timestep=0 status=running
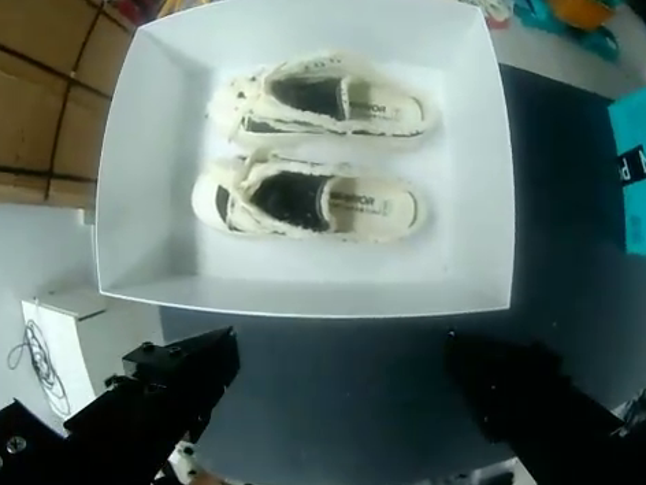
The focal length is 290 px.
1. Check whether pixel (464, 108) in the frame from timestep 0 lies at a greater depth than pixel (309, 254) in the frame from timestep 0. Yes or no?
no
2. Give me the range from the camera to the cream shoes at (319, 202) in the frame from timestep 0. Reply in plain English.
It's about 10.4 inches away.
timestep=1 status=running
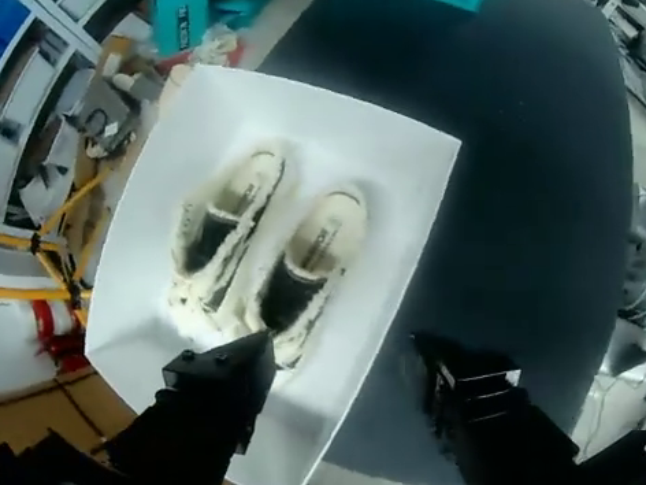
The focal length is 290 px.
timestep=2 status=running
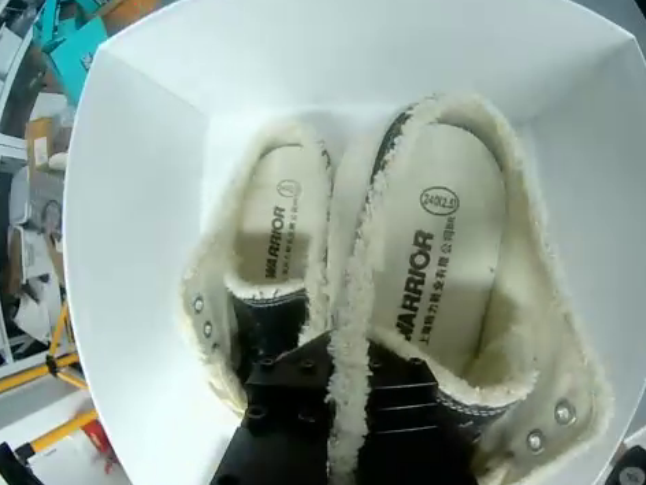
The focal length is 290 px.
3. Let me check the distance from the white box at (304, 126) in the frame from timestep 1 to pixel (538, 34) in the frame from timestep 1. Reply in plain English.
Looks like 20.2 inches.
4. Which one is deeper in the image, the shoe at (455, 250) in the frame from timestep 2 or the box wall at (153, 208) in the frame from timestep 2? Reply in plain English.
I'd go with the box wall.
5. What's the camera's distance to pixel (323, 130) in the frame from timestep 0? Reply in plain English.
Maybe 11.2 inches.
